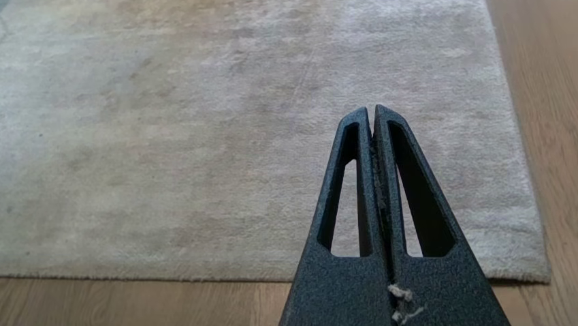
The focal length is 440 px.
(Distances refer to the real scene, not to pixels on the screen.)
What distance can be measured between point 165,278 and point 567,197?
73.8 cm

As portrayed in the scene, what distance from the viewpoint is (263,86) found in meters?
1.038

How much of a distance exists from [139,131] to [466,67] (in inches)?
29.70

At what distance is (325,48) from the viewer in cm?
107.9

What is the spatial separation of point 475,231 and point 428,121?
25.9 centimetres

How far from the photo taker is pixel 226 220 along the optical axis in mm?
856

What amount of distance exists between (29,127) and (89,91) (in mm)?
154

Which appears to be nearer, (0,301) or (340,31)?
(0,301)

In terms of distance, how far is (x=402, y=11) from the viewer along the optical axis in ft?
3.633

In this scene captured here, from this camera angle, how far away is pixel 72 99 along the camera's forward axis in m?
1.126

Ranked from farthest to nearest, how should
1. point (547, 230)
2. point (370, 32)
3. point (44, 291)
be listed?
point (370, 32) > point (44, 291) > point (547, 230)

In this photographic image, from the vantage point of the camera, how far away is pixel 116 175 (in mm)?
967

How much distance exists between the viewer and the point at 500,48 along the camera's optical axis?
98.3 cm

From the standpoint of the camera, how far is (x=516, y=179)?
2.577 feet

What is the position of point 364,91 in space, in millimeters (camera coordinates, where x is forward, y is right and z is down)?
(974, 170, -160)

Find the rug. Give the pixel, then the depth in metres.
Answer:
(223, 97), 1.041 metres

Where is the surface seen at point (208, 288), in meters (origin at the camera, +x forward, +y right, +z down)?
(0.796, -0.138, 0.218)
